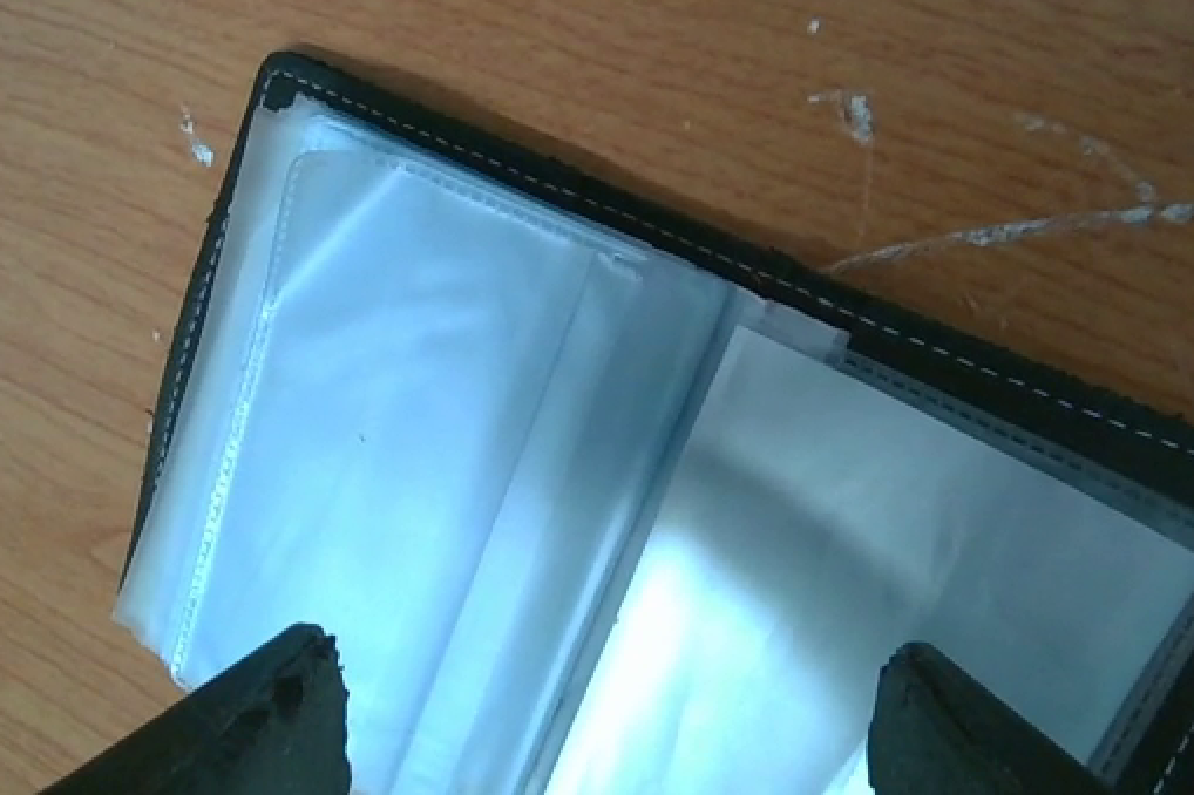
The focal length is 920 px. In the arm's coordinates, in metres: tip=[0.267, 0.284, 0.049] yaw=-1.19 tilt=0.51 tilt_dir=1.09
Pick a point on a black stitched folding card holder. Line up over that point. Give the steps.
Black stitched folding card holder: pixel (618, 491)
Going straight down, the gripper lands at: (692, 584)
Error right in the image: about -0.010 m
Error up in the image: about 0.012 m
Image right, in the arm's axes = (cos(yaw), sin(yaw)) = (cos(-1.19), sin(-1.19)) = (0.372, -0.928)
Image up, in the arm's axes = (-sin(yaw), cos(yaw)) = (0.928, 0.372)
Move = error right * image right + error up * image up = -0.010 * (0.372, -0.928) + 0.012 * (0.928, 0.372) = (0.007, 0.014) m
Target = tip + move = (0.267, 0.284) + (0.007, 0.014) = (0.274, 0.298) m
Distance to move = sqrt(0.007^2 + 0.014^2) = 0.016 m
Lined up already (within 0.02 m)? 0.016 < 0.02, so yes
